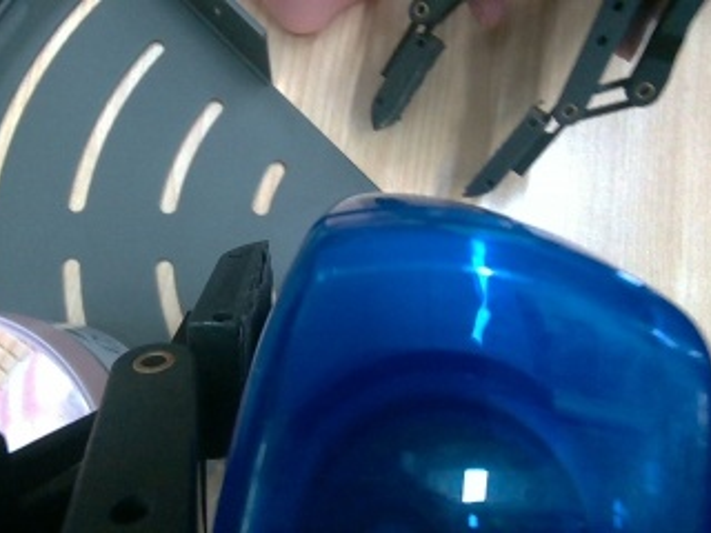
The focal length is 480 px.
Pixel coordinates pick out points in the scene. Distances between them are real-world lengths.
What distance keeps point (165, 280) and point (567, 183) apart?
0.185 metres

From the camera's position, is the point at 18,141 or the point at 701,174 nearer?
the point at 18,141

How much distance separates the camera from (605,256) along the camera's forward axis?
0.225m

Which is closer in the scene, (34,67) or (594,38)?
(594,38)

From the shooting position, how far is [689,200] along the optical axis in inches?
9.21

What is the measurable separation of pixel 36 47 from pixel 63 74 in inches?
0.74

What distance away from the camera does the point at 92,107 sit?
0.681ft

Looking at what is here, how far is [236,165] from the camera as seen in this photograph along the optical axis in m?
0.211

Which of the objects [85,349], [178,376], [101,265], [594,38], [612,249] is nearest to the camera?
[178,376]

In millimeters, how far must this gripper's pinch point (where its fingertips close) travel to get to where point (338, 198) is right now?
107

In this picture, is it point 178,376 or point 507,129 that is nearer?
point 178,376

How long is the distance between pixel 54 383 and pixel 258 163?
0.124 m

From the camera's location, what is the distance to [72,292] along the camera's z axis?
0.637 ft

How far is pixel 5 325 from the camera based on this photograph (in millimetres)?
125

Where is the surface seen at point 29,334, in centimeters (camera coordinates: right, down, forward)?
(-9.0, 1.9, 12.5)

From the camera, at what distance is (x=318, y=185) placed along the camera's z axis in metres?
0.214

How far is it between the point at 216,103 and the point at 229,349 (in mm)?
169

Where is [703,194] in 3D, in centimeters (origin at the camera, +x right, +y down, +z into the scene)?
(15.8, -3.3, 23.5)

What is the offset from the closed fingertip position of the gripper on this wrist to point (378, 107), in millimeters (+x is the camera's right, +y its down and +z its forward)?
(10, -73, 86)

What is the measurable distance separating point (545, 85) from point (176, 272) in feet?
0.623

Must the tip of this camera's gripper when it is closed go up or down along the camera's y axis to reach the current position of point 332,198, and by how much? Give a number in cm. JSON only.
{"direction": "up", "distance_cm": 3.8}

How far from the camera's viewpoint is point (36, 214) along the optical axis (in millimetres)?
197

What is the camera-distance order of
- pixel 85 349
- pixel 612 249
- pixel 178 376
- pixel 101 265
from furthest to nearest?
pixel 612 249 → pixel 101 265 → pixel 85 349 → pixel 178 376

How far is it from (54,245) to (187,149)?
0.071 meters

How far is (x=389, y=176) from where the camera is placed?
0.219 meters

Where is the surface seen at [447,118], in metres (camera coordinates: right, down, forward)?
(0.042, -0.068, 0.227)

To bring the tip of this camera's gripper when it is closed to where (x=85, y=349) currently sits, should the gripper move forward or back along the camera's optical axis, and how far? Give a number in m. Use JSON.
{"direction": "forward", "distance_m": 0.028}
